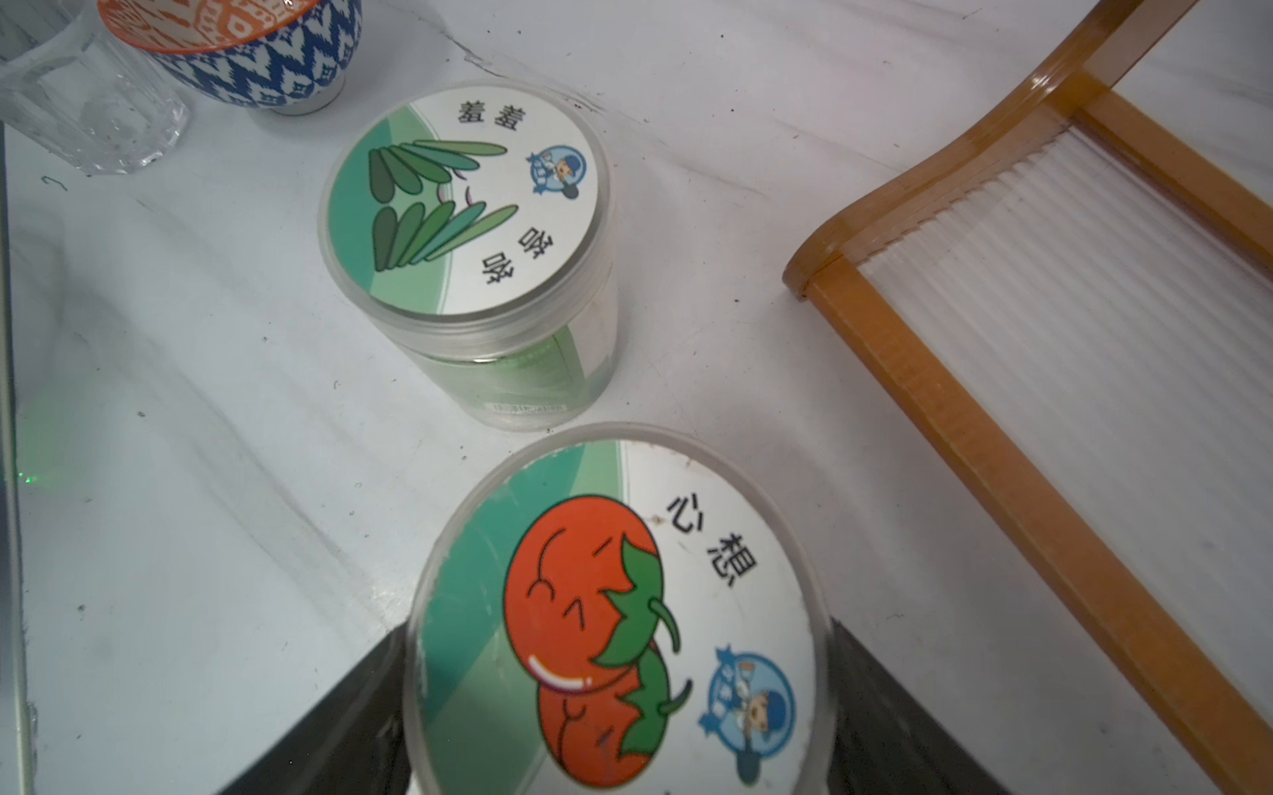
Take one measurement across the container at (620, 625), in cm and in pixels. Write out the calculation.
Physical size ~ 7.6 cm
Opposite edges: (412, 609), (825, 609)
Apparent size = 825 - 412 = 413 px
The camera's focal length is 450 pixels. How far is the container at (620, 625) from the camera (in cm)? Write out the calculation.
Distance from the camera = focal length * physical size / apparent size = 450 * 7.6 / 413 = 8.3 cm
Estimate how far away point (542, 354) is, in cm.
13.2
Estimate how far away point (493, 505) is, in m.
0.086
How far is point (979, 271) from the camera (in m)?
0.201
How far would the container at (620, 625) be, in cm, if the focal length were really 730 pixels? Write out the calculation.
Distance from the camera = focal length * physical size / apparent size = 730 * 7.6 / 413 = 13.4 cm
